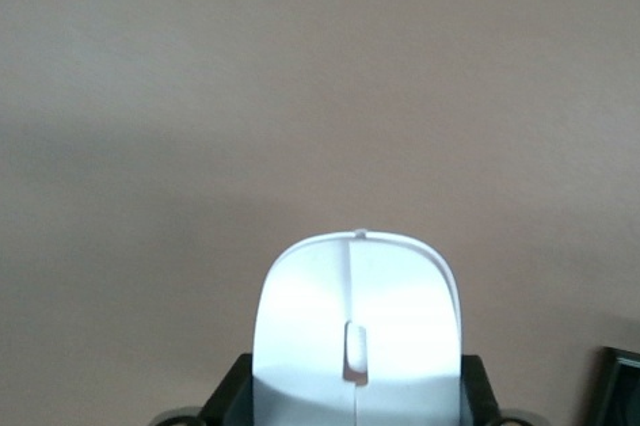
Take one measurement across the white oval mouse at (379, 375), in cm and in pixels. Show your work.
Real size ≈ 5.5 cm
Edge pixels: (254, 375), (458, 375)
Apparent size = 458 − 254 = 204 px
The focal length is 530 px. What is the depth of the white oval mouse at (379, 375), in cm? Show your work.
Depth = focal length × real size ÷ apparent size = 530 × 5.5 ÷ 204 = 14.3 cm
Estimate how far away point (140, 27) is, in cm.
29.3
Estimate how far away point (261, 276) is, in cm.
30.6
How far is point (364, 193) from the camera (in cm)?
30.1
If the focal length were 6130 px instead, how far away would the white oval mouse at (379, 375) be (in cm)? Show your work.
Depth = focal length × real size ÷ apparent size = 6130 × 5.5 ÷ 204 = 165.3 cm
